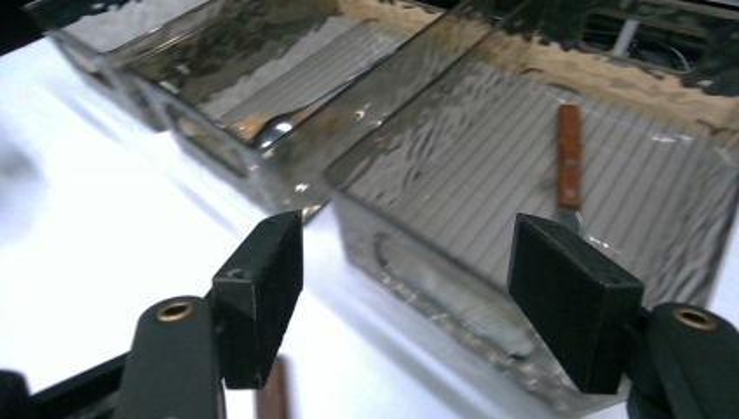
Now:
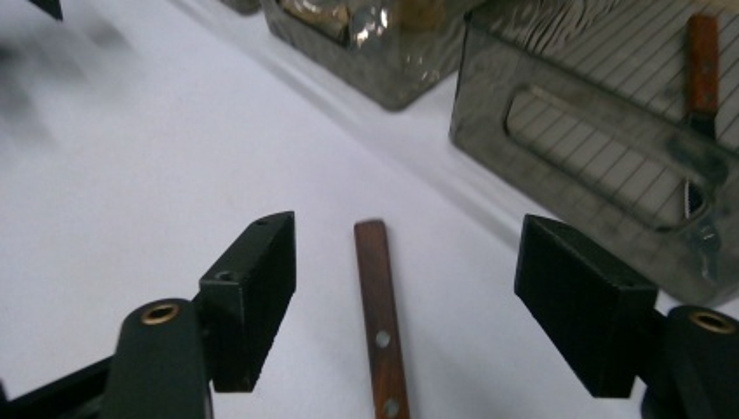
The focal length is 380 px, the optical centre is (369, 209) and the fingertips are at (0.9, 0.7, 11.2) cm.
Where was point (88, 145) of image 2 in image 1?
out of view
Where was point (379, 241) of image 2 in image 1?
[273, 382]
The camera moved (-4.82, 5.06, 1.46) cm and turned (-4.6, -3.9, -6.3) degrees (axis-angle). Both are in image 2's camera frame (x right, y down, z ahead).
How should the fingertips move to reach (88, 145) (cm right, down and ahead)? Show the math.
In image 1: out of view, so can't triangulate
Estimated depth ≈ 25.4 cm
Right of the camera ≈ -19.0 cm
Down from the camera ≈ -4.3 cm
Offset = (right, down, depth) - fingertips = (-19.0, -4.3, 25.4) - (0.9, 0.7, 11.2) = (-19.9, -5.0, 14.2) cm
Between the fingers? no
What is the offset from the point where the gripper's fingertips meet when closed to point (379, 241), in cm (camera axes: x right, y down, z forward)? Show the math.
In image 1: (273, 382)
Lens distortion: small
Without the rotation = (273, 382) rotated by (4.6, 3.9, 6.3) degrees = (287, 335)
Disparity in y = 335 - 241 = 94 px
Pixels from centre = 335 - 209 = 126 px
Depth = (focal length × move down - pixels from centre × move ahead) / disparity = (380 × 5.06 - 126 × 1.46) / 94 = (1922.8 - 183.96) / 94 = 1738.84 / 94 = 18.5 cm
Right of the camera = (x - centre x) × depth / focal length = (379 - 369) × 18.5 / 380 = 0.5 cm
Down from the camera = (y - centre y) × depth / focal length = (241 - 209) × 18.5 / 380 = 1.6 cm
Offset = (right, down, depth) - fingertips = (0.5, 1.6, 18.5) - (0.9, 0.7, 11.2) = (-0.4, 0.9, 7.3) cm
Between the fingers? no
